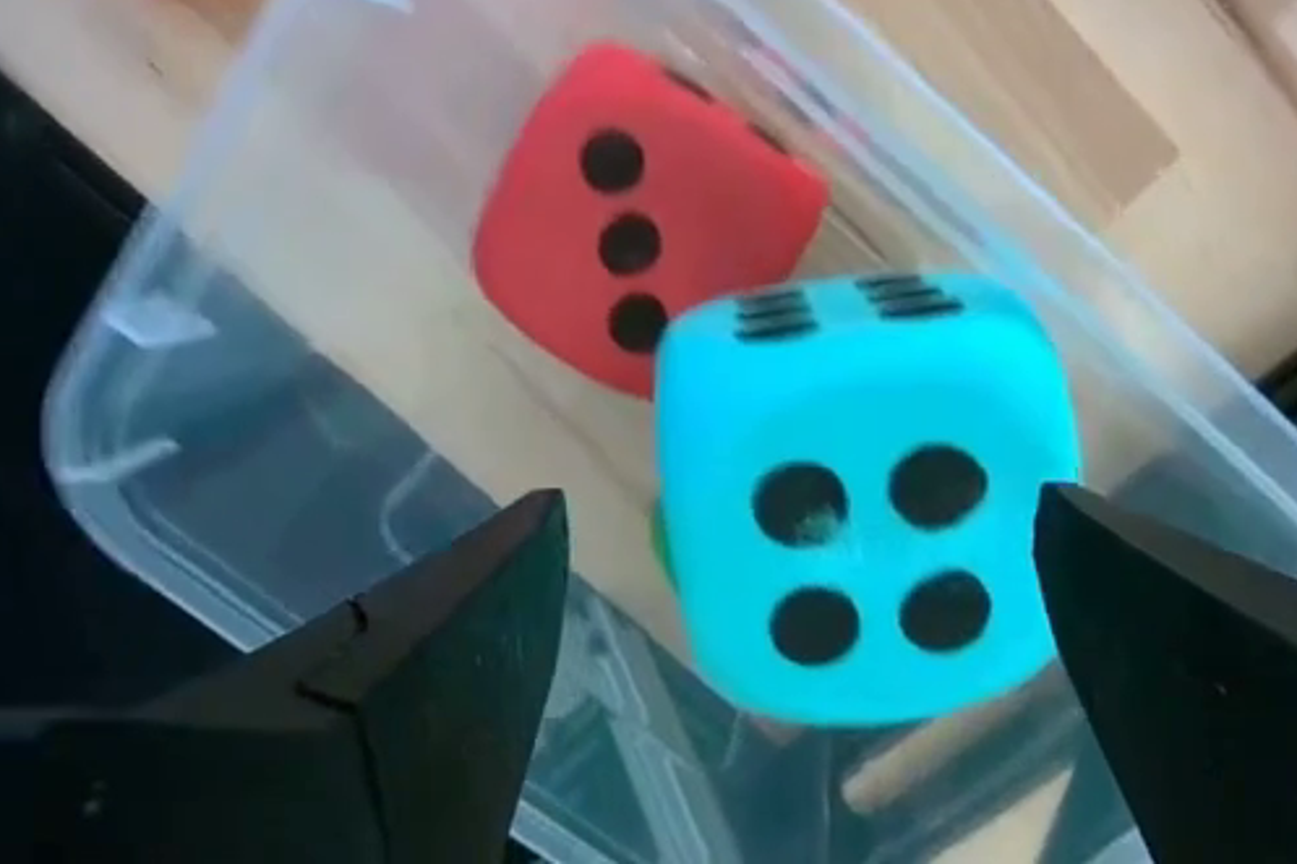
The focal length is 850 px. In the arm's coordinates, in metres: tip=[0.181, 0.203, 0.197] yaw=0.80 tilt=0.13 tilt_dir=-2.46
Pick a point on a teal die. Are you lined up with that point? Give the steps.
Teal die: at (862, 499)
Where the gripper would land: (832, 399)
Error right in the image: about 0.006 m
Error up in the image: about -0.019 m
Image right, in the arm's axes = (cos(yaw), sin(yaw)) = (cos(0.80), sin(0.80)) = (0.697, 0.717)
Image up, in the arm's axes = (-sin(yaw), cos(yaw)) = (-0.717, 0.697)
Move = error right * image right + error up * image up = 0.006 * (0.697, 0.717) + (-0.019) * (-0.717, 0.697) = (0.018, -0.009) m
Goal = tip + move = (0.181, 0.203) + (0.018, -0.009) = (0.199, 0.194) m
Length of the move = sqrt(0.018^2 + (-0.009)^2) = 0.02012 m
Lined up (within 0.02 m)? 0.02012 >= 0.02, so no
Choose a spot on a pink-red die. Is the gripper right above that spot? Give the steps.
Pink-red die: at (640, 212)
Where the gripper would land: (832, 399)
Error right in the image: about -0.053 m
Error up in the image: about 0.023 m
Image right, in the arm's axes = (cos(yaw), sin(yaw)) = (cos(0.80), sin(0.80)) = (0.697, 0.717)
Image up, in the arm's axes = (-sin(yaw), cos(yaw)) = (-0.717, 0.697)
Move = error right * image right + error up * image up = -0.053 * (0.697, 0.717) + 0.023 * (-0.717, 0.697) = (-0.053, -0.022) m
Goal = tip + move = (0.181, 0.203) + (-0.053, -0.022) = (0.128, 0.181) m
Length of the move = sqrt((-0.053)^2 + (-0.022)^2) = 0.057 m
Lined up (within 0.02 m)? 0.057 >= 0.02, so no
